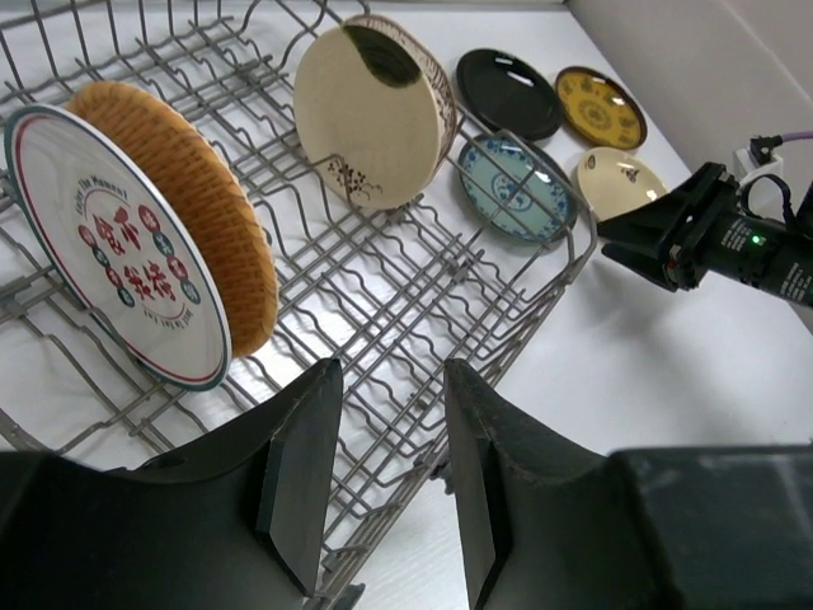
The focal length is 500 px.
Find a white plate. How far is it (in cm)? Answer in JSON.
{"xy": [114, 238], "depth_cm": 28.7}
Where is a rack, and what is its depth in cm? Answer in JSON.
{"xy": [408, 289], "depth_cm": 45.3}
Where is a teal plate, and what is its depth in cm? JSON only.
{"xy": [484, 181], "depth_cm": 54.6}
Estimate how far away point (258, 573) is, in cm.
7.2
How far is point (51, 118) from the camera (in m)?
0.24
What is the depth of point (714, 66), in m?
0.69
